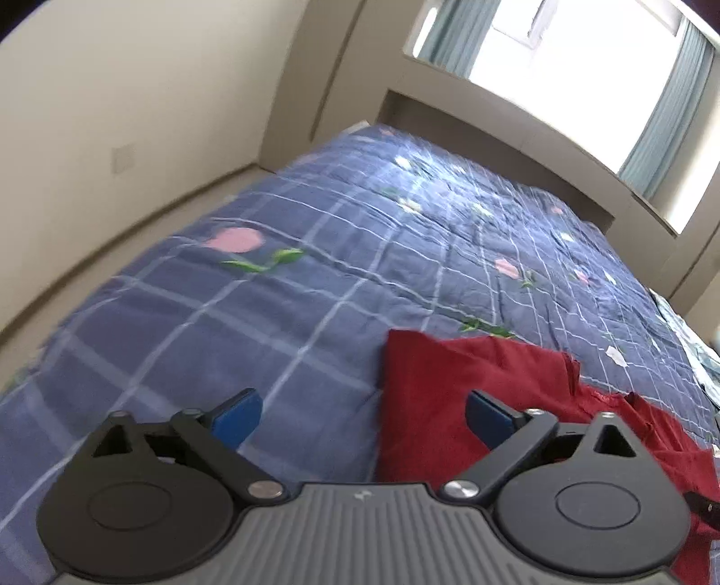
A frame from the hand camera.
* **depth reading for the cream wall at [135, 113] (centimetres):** 68.9
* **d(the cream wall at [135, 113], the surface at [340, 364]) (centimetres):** 104.0
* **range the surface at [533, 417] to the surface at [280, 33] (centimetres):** 170.7
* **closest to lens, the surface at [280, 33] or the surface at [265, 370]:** surface at [265, 370]
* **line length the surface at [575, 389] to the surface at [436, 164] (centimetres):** 67.0
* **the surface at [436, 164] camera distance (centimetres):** 77.2
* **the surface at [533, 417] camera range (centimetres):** 9.4
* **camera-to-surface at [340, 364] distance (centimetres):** 20.7
